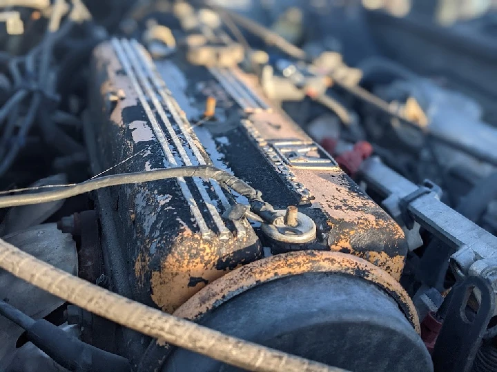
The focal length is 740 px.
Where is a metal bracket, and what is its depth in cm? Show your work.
Position in the image: (415, 196)
Edge pixels: (402, 218), (433, 182)
Size in the image = sqrt((433 - 402)^2 + (218 - 182)^2) = 48 px
Actual size: about 4.1 cm
Depth = focal length * actual size / size in the image = 740 * 4.1 / 48 = 63.2 cm
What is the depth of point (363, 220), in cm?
54.9
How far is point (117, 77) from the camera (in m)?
0.774
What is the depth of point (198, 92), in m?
0.791
